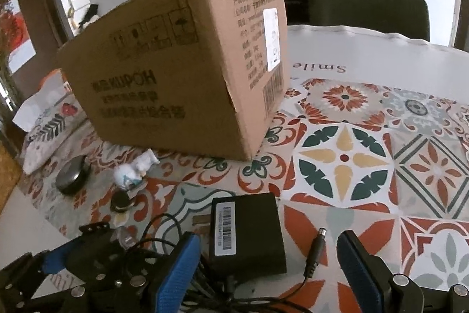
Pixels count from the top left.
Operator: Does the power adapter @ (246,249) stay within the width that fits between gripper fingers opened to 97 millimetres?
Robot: Yes.
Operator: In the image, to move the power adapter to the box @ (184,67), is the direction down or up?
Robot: Up.
